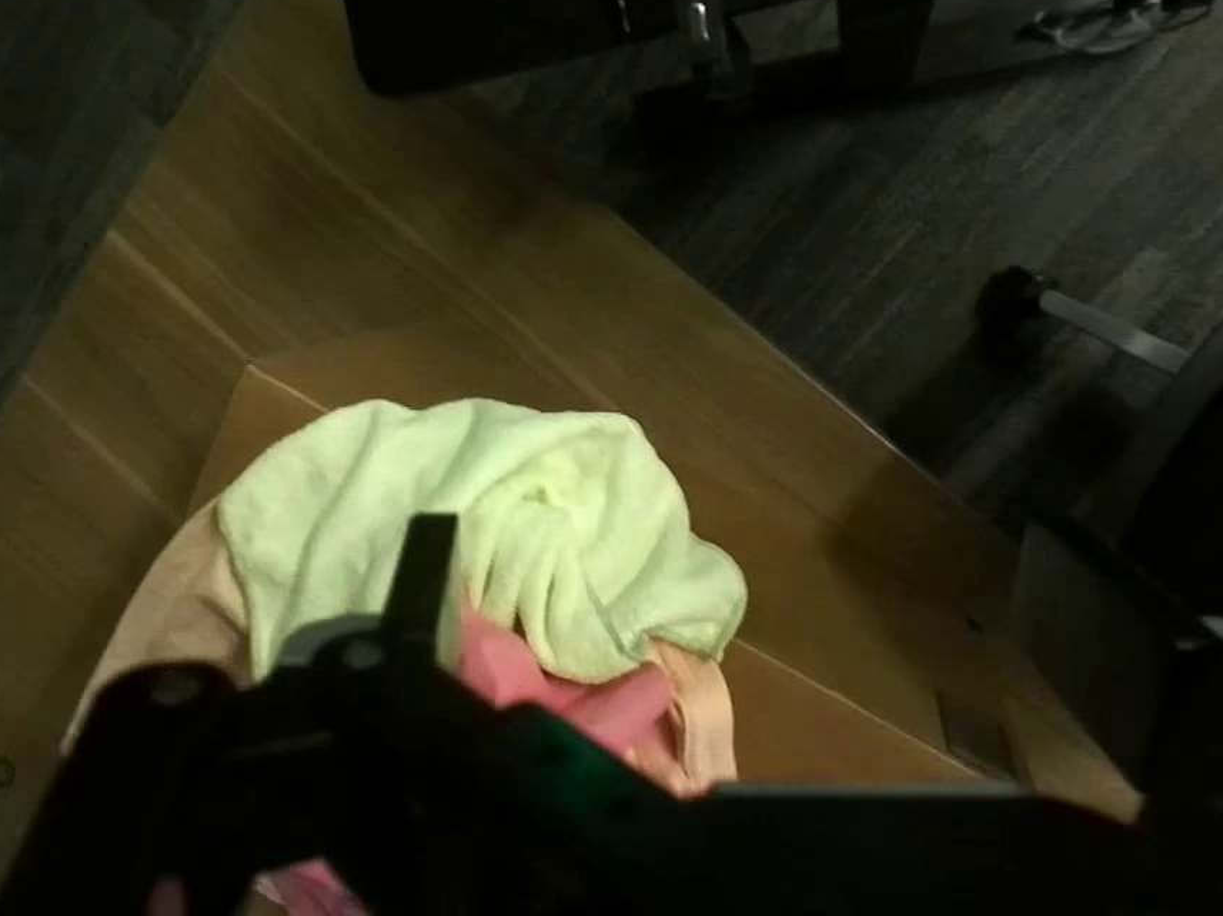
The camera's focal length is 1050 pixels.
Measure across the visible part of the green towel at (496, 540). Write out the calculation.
True size ~ 25.6 cm
Endpoints: (225, 537), (709, 543)
Apparent size = sqrt((709 - 225)**2 + (543 - 537)**2) = 484 px
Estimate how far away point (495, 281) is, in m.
0.806
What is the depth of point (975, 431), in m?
1.438
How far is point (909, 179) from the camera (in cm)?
140.5
